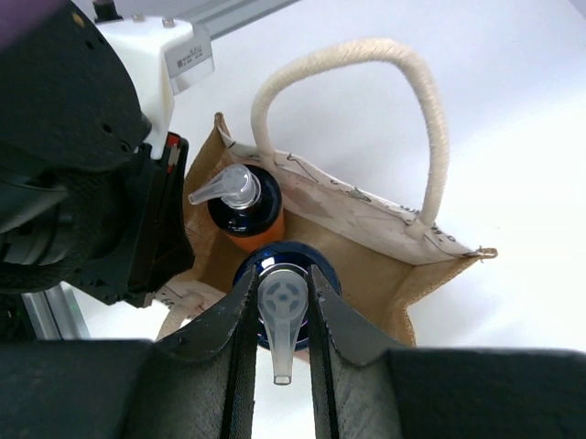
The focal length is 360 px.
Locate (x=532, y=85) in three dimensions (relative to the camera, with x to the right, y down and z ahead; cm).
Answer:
(29.2, -16.7, 43.2)

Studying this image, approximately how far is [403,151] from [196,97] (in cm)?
25.5

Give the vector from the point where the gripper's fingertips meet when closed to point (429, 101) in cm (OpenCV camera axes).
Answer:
(6.7, -7.7, 1.7)

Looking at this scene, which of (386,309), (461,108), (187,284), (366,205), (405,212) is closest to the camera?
(405,212)

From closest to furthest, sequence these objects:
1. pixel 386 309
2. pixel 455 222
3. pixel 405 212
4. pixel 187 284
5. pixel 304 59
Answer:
pixel 304 59 < pixel 405 212 < pixel 187 284 < pixel 386 309 < pixel 455 222

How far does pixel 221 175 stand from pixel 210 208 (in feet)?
0.150

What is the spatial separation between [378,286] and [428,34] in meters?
0.325

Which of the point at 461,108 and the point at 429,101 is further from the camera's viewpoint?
the point at 461,108

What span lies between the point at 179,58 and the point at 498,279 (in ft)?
1.227

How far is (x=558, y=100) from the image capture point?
0.428m

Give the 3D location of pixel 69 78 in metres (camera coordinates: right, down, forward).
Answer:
(-0.054, -0.035, 0.085)

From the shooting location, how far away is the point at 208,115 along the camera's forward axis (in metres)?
0.427

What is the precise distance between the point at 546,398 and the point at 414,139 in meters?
0.419

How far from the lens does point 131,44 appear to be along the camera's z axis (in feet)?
0.501

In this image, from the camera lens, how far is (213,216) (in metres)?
0.260

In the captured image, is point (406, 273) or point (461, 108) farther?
point (461, 108)

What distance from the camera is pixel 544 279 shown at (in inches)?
15.00

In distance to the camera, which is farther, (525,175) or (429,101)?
(525,175)

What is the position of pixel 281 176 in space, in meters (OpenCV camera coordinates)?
(-0.009, -0.037, 0.284)

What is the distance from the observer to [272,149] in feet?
0.789

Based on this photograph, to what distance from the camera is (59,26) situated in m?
0.085

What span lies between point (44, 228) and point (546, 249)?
45.1 cm

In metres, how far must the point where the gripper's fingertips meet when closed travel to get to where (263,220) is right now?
0.115

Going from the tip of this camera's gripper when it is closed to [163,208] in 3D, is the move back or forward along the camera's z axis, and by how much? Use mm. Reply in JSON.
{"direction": "forward", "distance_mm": 48}

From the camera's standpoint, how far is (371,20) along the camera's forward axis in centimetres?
45.5

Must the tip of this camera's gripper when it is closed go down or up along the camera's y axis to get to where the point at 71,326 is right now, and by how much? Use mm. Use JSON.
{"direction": "down", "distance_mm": 90}

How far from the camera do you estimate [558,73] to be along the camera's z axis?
0.436m
